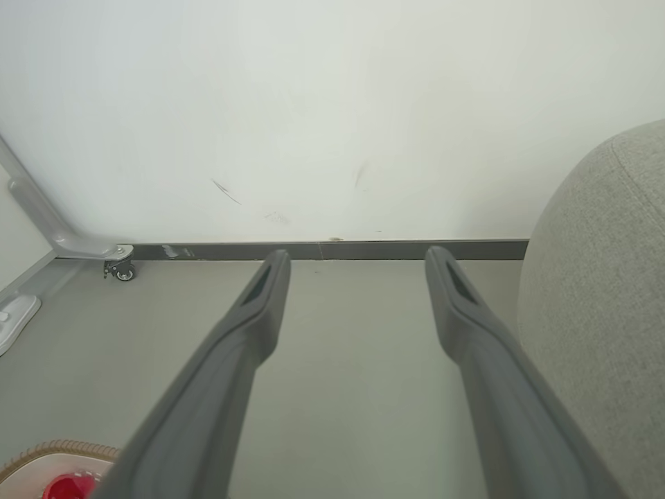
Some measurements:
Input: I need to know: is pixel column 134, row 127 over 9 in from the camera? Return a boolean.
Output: true
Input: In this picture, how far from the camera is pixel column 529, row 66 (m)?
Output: 0.394 m
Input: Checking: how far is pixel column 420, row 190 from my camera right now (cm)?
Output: 53.7 cm
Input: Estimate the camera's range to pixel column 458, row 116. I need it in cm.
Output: 45.0 cm
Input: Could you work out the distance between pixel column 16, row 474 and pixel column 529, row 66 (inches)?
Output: 26.8 in
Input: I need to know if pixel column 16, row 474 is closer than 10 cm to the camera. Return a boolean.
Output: false
